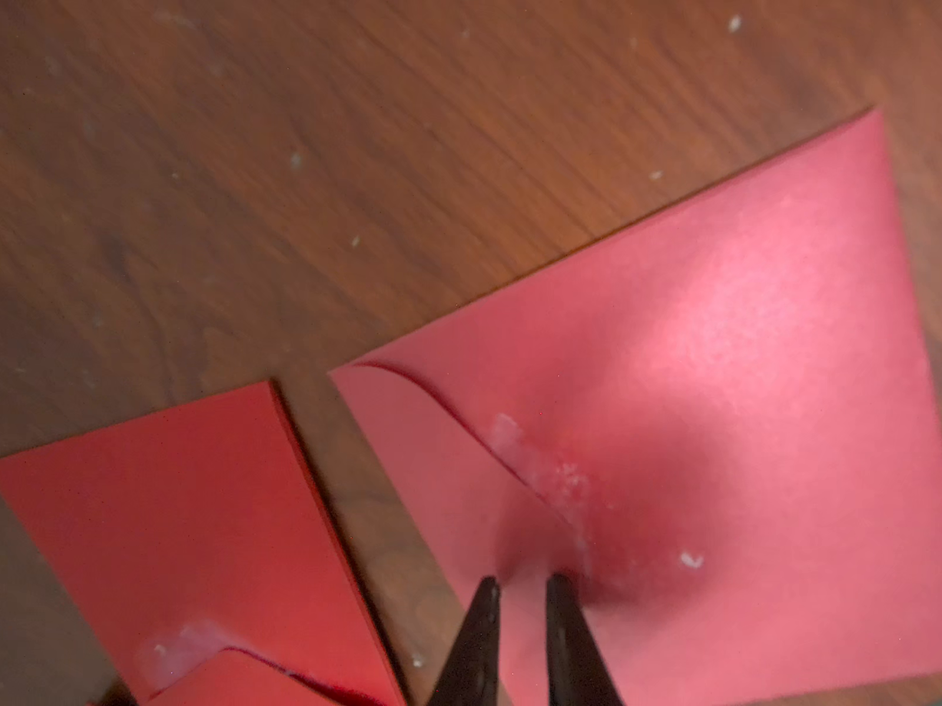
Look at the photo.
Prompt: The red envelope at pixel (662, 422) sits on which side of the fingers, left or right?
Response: Right

